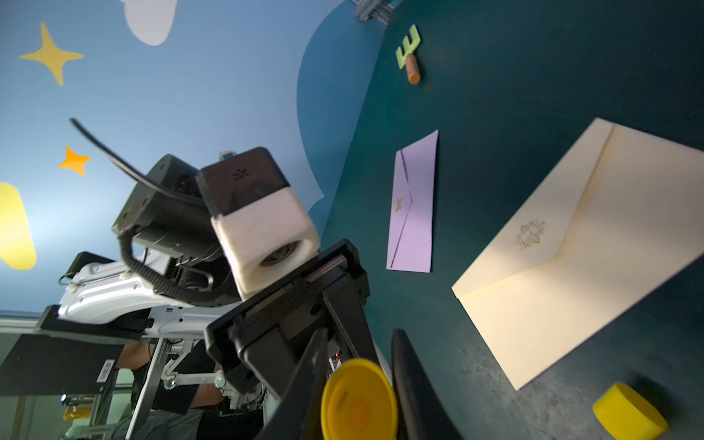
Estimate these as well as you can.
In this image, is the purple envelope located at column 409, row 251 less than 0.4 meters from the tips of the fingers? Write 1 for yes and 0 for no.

1

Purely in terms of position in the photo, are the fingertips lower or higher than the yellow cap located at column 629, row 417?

higher

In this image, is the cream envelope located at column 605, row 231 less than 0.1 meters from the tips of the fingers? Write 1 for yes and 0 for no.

0

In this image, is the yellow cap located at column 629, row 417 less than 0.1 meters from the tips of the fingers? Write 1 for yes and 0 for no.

0

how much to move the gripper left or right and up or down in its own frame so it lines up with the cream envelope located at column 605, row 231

right: 0.204 meters; down: 0.022 meters

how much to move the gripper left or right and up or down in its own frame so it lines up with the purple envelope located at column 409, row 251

right: 0.088 meters; down: 0.158 meters

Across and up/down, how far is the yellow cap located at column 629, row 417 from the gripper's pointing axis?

right: 0.171 meters; down: 0.095 meters

